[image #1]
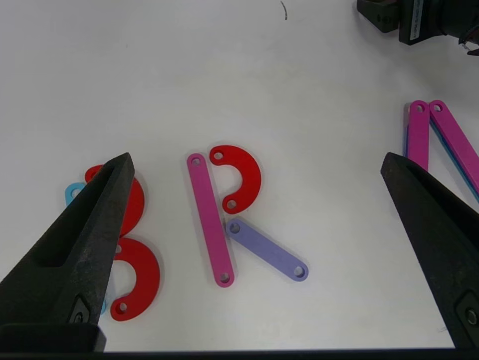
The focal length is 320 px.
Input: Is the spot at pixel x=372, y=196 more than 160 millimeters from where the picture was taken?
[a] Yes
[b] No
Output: a
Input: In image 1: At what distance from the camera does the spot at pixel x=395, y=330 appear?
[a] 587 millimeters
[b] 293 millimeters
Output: b
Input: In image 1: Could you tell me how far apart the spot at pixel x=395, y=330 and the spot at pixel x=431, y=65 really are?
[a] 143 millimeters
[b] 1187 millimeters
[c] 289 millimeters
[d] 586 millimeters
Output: c
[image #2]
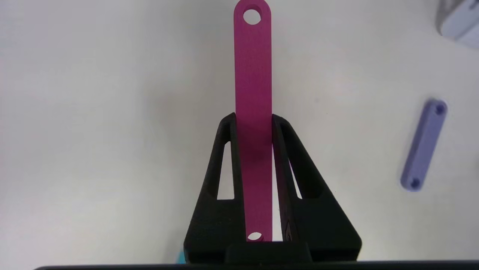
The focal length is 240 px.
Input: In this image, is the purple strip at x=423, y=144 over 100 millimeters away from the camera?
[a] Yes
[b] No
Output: a
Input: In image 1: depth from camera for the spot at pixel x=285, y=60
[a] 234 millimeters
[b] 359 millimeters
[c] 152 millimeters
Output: b
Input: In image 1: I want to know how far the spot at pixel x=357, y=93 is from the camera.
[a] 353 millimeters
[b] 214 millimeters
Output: a
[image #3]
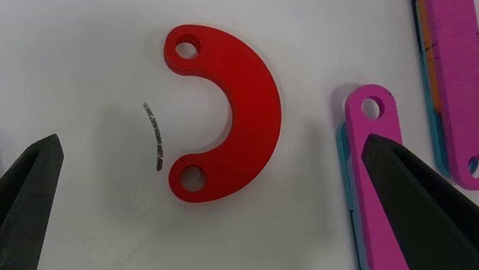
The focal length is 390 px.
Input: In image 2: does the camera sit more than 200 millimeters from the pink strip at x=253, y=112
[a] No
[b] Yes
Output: a
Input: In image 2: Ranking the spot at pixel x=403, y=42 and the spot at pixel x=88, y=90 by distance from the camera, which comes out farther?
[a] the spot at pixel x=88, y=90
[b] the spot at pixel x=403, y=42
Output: b
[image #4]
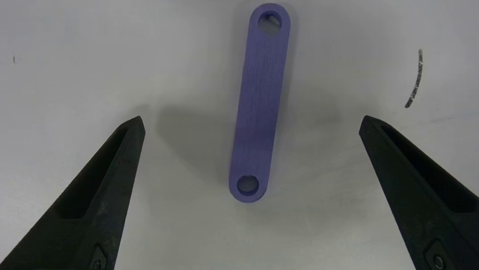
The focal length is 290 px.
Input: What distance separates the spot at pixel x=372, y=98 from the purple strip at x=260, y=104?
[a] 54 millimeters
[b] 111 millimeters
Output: a
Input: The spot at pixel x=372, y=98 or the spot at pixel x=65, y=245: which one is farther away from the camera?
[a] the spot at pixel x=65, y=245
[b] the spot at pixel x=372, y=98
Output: b
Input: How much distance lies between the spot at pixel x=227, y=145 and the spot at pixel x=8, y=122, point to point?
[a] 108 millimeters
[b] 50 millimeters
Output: a
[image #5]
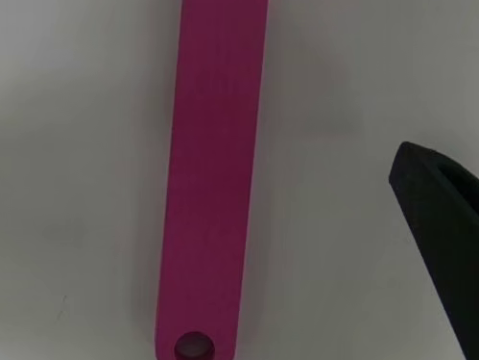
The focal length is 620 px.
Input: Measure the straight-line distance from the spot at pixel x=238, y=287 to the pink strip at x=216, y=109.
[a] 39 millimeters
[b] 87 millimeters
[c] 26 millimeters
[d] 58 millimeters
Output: a
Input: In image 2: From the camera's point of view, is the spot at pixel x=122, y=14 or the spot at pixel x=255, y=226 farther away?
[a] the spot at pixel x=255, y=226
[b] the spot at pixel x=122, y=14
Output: b
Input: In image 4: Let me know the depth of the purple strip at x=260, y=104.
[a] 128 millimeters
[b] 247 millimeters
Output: a
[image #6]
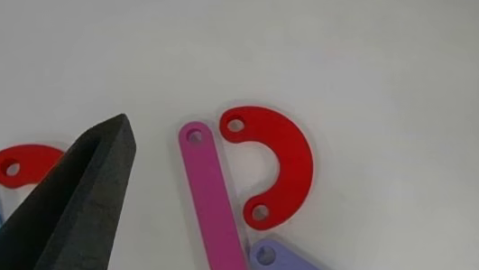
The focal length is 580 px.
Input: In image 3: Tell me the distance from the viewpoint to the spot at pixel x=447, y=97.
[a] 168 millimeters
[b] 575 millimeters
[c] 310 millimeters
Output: a
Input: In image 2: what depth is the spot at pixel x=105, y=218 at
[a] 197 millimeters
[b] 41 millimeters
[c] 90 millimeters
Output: a
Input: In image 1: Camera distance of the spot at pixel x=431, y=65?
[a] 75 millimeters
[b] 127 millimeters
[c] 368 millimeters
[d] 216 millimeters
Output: c
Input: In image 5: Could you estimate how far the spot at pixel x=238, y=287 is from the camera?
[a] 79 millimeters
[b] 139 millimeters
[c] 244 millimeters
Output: b
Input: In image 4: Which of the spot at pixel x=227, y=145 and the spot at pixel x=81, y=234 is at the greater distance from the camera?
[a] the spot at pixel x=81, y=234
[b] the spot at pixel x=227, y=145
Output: b
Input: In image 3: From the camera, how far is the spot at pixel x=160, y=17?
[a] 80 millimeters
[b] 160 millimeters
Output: b
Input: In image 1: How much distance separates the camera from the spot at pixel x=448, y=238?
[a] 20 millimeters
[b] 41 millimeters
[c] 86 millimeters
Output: c
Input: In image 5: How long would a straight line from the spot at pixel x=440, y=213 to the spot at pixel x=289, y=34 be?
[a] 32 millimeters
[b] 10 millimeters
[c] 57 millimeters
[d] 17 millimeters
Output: c
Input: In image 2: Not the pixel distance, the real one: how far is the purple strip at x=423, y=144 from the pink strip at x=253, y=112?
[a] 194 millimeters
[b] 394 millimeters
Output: a
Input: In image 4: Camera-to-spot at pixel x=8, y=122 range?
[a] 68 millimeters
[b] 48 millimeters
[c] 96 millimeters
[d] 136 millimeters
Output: d
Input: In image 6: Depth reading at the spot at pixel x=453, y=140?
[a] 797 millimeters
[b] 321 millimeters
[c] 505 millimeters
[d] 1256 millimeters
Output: b
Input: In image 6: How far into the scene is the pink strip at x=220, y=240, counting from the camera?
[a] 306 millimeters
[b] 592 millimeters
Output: a
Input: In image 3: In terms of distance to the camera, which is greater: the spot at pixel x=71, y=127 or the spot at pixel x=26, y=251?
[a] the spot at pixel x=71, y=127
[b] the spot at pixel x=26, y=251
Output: a
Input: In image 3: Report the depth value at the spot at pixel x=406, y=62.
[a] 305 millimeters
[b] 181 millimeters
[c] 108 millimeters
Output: b
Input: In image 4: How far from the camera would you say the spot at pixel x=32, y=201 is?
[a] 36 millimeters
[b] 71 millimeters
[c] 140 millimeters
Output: c
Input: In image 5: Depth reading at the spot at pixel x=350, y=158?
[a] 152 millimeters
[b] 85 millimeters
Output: a
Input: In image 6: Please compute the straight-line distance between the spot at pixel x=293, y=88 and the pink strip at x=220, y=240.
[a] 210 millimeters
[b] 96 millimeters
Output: b
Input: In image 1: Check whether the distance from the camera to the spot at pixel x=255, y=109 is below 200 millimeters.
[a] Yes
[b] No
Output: b
